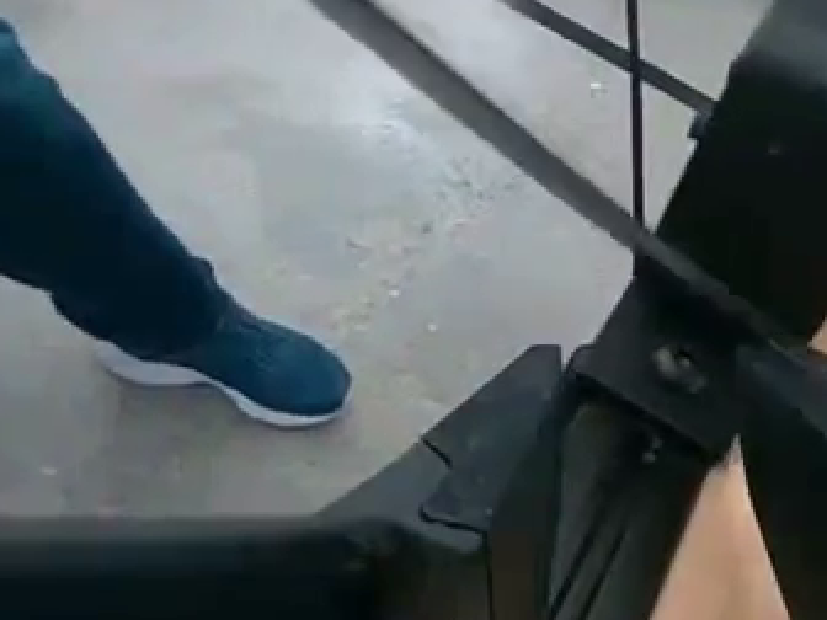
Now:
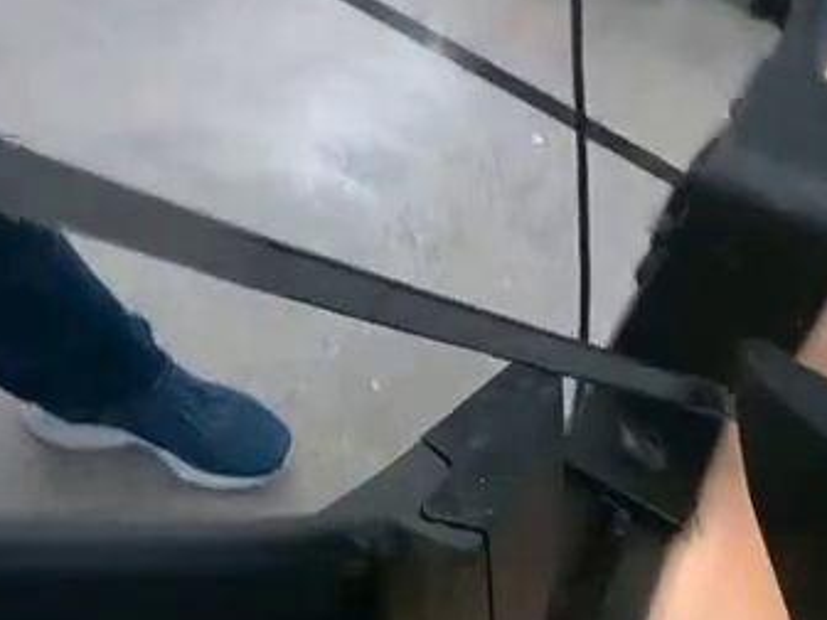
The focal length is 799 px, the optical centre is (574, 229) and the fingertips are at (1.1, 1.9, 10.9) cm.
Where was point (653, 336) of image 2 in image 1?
[693, 232]
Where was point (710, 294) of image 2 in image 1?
[752, 190]
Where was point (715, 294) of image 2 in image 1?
[758, 190]
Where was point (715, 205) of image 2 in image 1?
[754, 84]
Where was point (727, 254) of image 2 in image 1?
[769, 140]
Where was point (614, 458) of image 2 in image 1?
[644, 378]
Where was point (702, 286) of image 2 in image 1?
[744, 178]
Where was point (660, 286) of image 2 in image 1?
[698, 176]
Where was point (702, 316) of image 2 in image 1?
[744, 216]
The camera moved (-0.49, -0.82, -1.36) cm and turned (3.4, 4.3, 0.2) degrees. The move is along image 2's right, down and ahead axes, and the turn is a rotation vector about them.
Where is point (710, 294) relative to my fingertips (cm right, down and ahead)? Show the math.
Same point in image 1: (752, 190)
Lens distortion: small
Without the rotation = (752, 190) rotated by (-3.4, -4.3, -0.2) degrees = (690, 237)
Disparity in y = 237 - 294 = -57 px
Pixels from centre = 237 - 229 = 8 px
Depth = (focal length * move down - pixels from centre * move ahead) / disparity = (799 * (-0.82) - 8 * (-1.36)) / (-57) = (-655.18 - (-10.88)) / (-57) = -644.3 / (-57) = 11.3 cm
Right of the camera = (x - centre x) * depth / focal length = (710 - 574) * 11.3 / 799 = 1.9 cm
Down from the camera = (y - centre y) * depth / focal length = (294 - 229) * 11.3 / 799 = 0.9 cm
From the fingertips = (right, down, depth) - fingertips = (1.9, 0.9, 11.3) - (1.1, 1.9, 10.9) = (0.8, -1.0, 0.4) cm
Between the fingers? maybe
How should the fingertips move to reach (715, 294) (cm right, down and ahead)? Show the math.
Same point in image 1: (758, 190)
Lens distortion: small
Without the rotation = (758, 190) rotated by (-3.4, -4.3, -0.2) degrees = (696, 237)
Disparity in y = 237 - 294 = -57 px
Pixels from centre = 237 - 229 = 8 px
Depth = (focal length * move down - pixels from centre * move ahead) / disparity = (799 * (-0.82) - 8 * (-1.36)) / (-57) = (-655.18 - (-10.88)) / (-57) = -644.3 / (-57) = 11.3 cm
Right of the camera = (x - centre x) * depth / focal length = (715 - 574) * 11.3 / 799 = 2.0 cm
Down from the camera = (y - centre y) * depth / focal length = (294 - 229) * 11.3 / 799 = 0.9 cm
From the fingertips = (right, down, depth) - fingertips = (2.0, 0.9, 11.3) - (1.1, 1.9, 10.9) = (0.9, -1.0, 0.4) cm
Between the fingers? maybe
